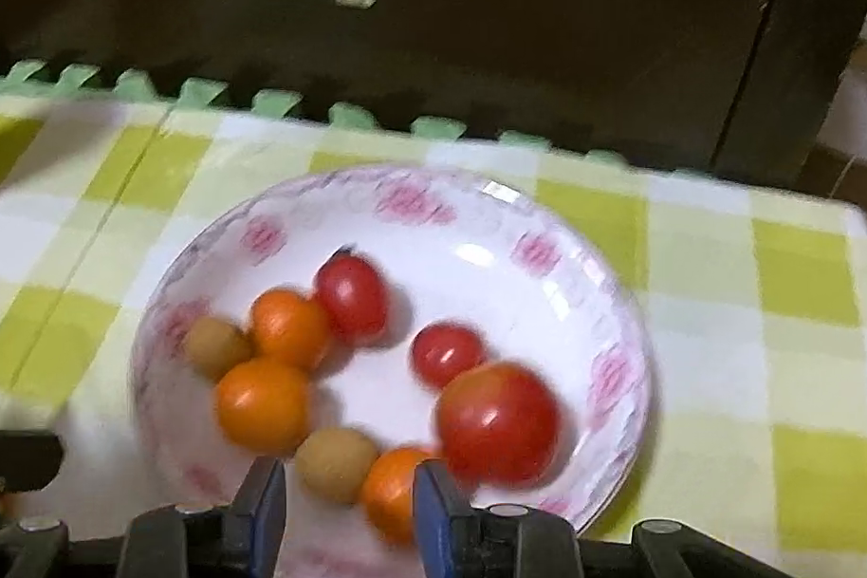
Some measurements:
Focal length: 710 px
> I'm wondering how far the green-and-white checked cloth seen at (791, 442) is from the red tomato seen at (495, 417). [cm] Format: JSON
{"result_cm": 13.9}
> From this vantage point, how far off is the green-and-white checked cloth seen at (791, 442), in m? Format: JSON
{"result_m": 0.243}
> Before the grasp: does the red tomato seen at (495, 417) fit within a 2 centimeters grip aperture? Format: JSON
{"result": false}
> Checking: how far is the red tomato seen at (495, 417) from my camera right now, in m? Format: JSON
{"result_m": 0.215}
